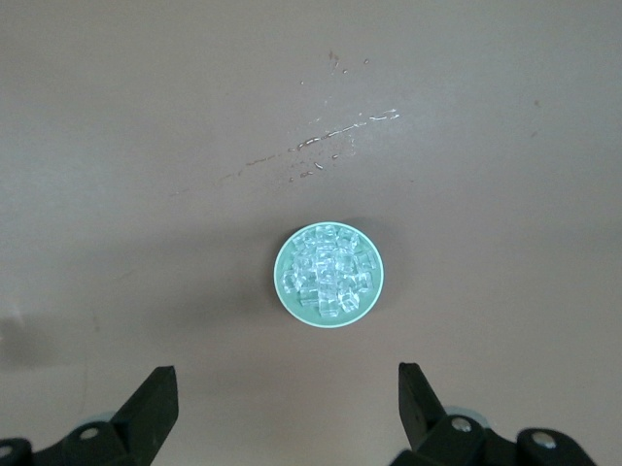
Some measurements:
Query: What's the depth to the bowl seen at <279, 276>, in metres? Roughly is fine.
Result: Around 0.47 metres.
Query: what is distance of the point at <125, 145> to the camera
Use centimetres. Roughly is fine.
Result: Around 49 centimetres.
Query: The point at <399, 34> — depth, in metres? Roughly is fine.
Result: Around 0.46 metres.
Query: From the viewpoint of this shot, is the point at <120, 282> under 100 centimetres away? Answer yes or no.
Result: Yes.
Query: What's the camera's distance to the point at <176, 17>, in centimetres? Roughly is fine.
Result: Around 46 centimetres.
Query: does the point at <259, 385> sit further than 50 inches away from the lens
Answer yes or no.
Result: No.
